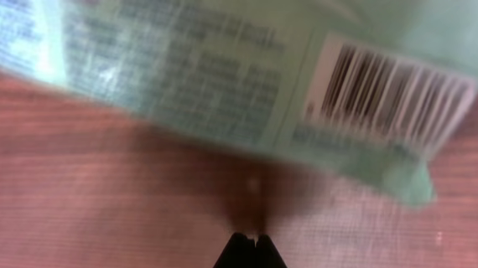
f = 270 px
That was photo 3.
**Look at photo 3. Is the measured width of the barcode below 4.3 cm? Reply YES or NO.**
YES

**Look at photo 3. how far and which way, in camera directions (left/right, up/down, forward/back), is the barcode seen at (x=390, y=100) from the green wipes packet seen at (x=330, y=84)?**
1.5 cm to the right, 0.4 cm down, 0.1 cm back

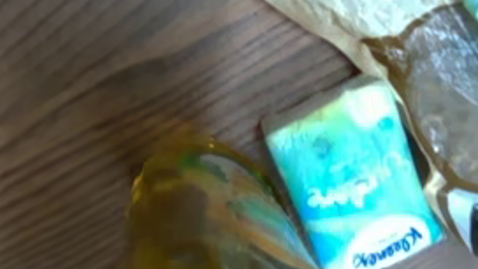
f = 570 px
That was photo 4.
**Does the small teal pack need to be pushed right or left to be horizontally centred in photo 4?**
left

